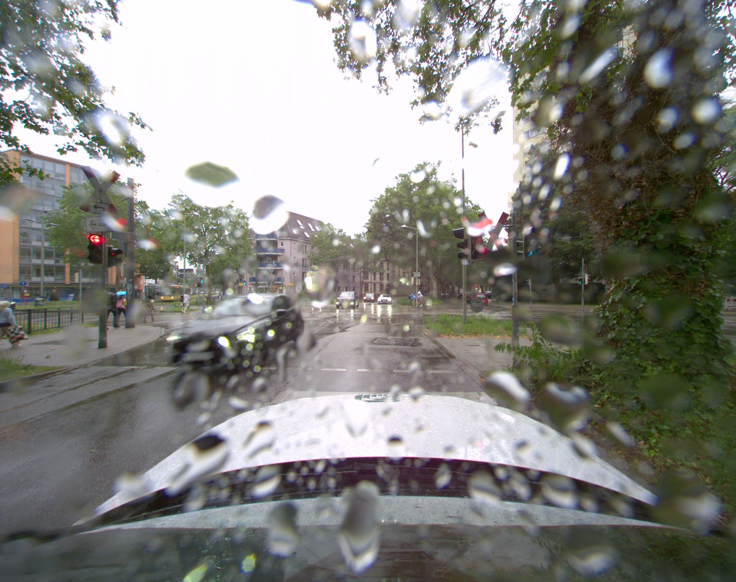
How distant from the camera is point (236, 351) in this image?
5.55 meters

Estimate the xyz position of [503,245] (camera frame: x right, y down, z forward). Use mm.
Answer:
(3329, -1116, 7056)

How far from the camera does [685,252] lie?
21972 mm

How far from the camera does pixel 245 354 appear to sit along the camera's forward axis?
5539 mm

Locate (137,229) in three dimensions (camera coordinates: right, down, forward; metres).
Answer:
(-6.91, -1.74, 8.07)

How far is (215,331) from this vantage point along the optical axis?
5.48 meters

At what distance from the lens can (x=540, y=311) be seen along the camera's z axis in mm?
6690

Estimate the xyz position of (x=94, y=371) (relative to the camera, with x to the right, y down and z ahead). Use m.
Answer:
(-5.49, 1.59, 5.43)

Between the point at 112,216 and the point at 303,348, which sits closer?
the point at 303,348

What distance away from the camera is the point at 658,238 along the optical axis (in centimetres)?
2394

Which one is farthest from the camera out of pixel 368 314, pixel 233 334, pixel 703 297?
pixel 703 297

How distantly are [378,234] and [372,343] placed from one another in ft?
101

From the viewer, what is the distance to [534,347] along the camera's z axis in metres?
7.26

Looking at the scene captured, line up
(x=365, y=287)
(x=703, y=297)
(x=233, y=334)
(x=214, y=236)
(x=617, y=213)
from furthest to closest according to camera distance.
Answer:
(x=365, y=287), (x=214, y=236), (x=617, y=213), (x=703, y=297), (x=233, y=334)

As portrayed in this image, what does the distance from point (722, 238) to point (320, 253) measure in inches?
1926

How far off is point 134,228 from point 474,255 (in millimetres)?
9617

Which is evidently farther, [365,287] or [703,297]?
[365,287]

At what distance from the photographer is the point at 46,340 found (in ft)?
30.5

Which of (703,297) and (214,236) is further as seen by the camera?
(214,236)

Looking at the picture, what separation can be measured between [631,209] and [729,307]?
10062mm

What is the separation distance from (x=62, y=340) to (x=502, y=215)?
14.6 m

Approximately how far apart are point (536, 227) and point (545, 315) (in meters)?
2.10

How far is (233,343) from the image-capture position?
5.55 meters
